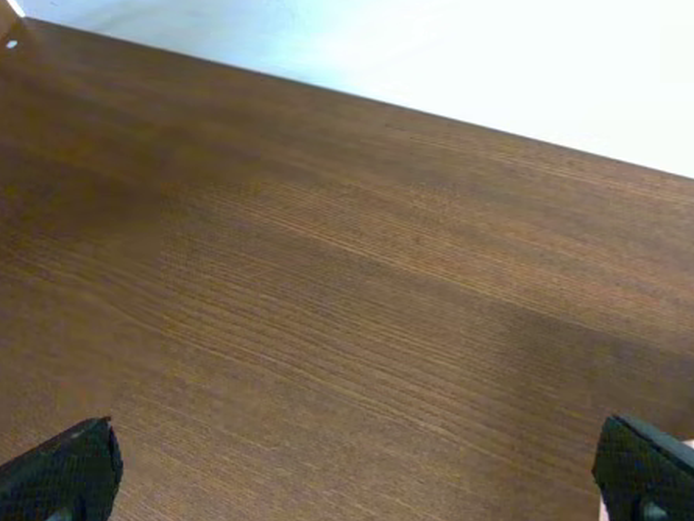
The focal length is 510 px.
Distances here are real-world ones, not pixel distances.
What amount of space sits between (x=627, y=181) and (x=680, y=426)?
0.613 ft

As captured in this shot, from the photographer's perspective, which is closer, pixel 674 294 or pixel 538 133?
pixel 674 294

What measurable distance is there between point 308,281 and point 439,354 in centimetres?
11.0

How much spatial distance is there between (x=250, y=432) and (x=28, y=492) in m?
0.275

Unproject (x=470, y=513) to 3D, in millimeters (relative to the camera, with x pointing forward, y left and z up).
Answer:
(300, -74, -153)

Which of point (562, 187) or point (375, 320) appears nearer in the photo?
point (375, 320)

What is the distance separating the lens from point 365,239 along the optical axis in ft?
1.283

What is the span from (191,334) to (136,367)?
0.043 meters

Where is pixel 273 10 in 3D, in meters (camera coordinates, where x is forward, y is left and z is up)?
(0.415, 0.060, 0.204)

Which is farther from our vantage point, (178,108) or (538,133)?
(178,108)

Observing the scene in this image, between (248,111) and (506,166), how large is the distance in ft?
0.762

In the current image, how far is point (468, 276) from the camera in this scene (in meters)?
0.369

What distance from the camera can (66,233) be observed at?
0.422 m

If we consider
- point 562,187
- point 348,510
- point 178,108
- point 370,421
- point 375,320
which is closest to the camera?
point 348,510

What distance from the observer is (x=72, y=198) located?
17.21 inches

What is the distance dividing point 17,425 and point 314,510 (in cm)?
21.5

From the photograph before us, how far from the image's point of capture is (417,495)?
1.008 ft

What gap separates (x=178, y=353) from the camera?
14.34 inches

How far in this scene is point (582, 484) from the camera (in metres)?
0.300

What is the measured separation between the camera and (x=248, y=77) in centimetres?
48.2

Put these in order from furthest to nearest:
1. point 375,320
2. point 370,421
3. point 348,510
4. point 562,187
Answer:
1. point 562,187
2. point 375,320
3. point 370,421
4. point 348,510

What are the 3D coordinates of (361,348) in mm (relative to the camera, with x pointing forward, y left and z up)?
(353, -10, -61)

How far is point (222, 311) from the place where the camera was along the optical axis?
37.6cm
